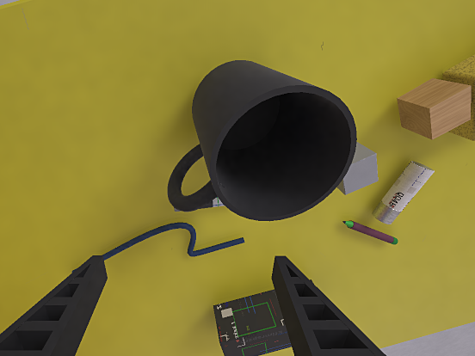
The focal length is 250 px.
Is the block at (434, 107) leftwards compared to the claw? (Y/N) N
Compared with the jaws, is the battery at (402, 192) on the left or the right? right
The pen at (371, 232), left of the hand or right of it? right
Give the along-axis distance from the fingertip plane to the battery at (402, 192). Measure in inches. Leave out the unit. 5
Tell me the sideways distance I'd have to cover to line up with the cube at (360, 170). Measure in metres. right by 0.14
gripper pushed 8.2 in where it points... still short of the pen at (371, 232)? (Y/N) N
